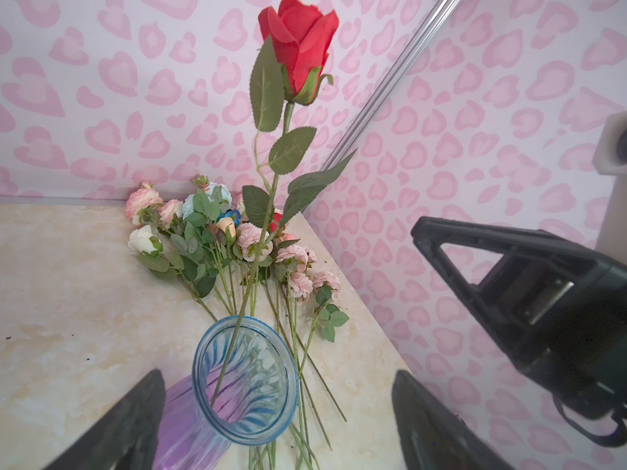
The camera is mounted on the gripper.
Which way must you shift to be aligned with the vase at pixel 250,415: left or right?
Answer: left
How far in front of the tool tip does the vase at pixel 250,415 sit along the approach axis, ignoring sideways offset?
Answer: 86 mm
